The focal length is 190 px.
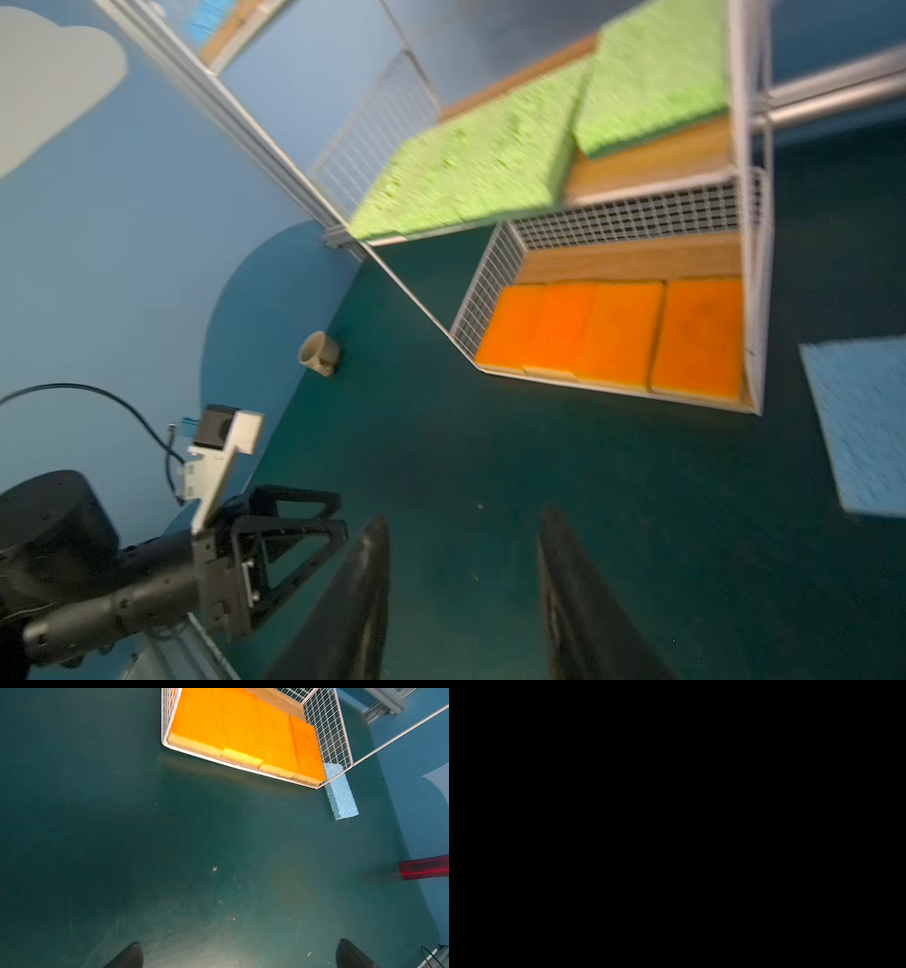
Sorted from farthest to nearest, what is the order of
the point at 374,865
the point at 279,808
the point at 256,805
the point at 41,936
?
1. the point at 374,865
2. the point at 279,808
3. the point at 256,805
4. the point at 41,936

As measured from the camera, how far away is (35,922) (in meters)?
0.159

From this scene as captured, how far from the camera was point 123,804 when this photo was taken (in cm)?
21.1

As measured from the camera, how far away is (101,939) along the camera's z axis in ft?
0.564

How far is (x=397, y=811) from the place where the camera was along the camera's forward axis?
1.826 ft

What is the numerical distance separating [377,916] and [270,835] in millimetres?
299

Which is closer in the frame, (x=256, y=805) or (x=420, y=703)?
(x=256, y=805)

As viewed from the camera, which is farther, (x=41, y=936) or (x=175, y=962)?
(x=175, y=962)

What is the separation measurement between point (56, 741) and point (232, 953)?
270 millimetres

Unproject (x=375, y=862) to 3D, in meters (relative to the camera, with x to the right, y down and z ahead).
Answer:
(0.345, 0.073, 0.409)

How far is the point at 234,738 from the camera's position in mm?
264

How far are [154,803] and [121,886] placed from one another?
0.287 ft

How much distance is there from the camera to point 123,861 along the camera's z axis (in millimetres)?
196

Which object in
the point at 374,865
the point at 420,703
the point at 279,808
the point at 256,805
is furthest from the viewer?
the point at 420,703

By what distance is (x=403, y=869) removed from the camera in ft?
1.482

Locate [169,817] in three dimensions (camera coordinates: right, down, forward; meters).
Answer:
(-0.062, -0.010, 0.228)

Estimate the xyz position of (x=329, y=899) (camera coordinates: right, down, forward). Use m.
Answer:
(0.180, 0.114, 0.310)

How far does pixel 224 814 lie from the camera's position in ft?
0.862

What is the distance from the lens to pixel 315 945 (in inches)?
10.67

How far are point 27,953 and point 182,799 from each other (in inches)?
7.00

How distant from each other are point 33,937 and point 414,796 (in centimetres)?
81.4

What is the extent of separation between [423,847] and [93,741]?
2.570ft

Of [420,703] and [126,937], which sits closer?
[126,937]
